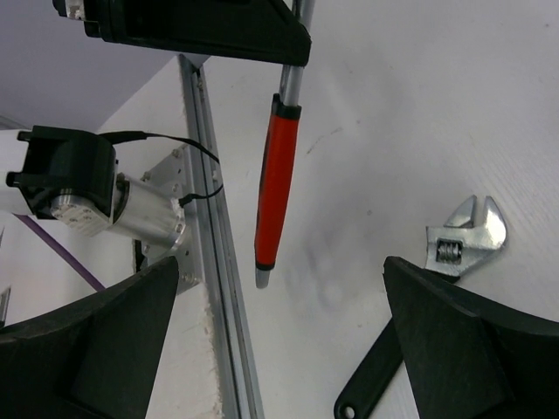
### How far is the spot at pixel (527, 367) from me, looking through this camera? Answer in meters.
~0.062 meters

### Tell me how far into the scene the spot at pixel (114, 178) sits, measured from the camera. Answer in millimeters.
~338 millimeters

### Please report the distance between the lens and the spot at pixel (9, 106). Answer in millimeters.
~582 millimeters

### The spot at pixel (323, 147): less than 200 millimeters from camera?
no

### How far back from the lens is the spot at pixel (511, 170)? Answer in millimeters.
~234 millimeters

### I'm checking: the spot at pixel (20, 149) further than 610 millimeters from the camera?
no

